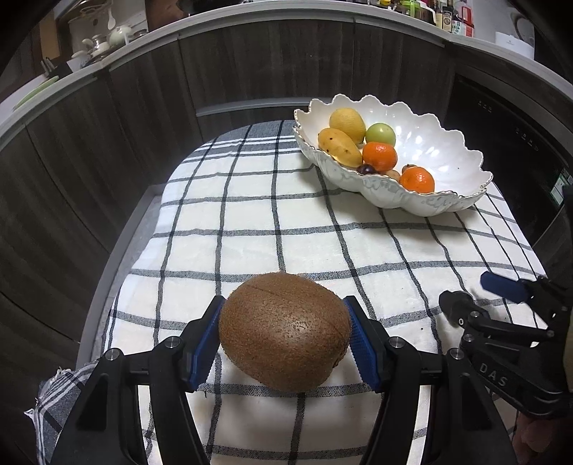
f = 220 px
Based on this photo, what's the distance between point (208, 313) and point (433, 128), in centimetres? 42.2 centimetres.
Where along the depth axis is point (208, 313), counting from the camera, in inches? 3.7 inches.
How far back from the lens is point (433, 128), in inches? 11.1 inches.
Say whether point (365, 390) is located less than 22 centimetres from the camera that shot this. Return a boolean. True
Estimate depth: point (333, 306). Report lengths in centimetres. 8.9 centimetres.
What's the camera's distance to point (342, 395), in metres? 0.126 metres.
